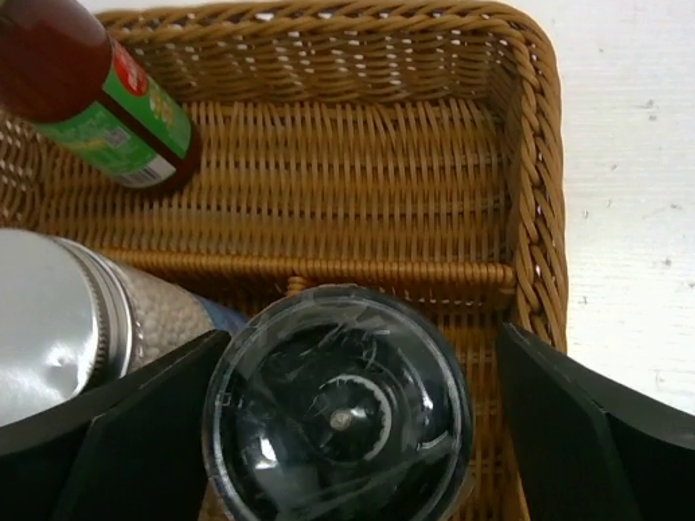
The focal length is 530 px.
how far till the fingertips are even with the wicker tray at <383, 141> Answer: approx. 15.3 cm
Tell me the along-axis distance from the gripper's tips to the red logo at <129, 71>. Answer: approx. 13.2 cm
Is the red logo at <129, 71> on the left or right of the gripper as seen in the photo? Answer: left
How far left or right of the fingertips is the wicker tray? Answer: 0.7 cm to the right
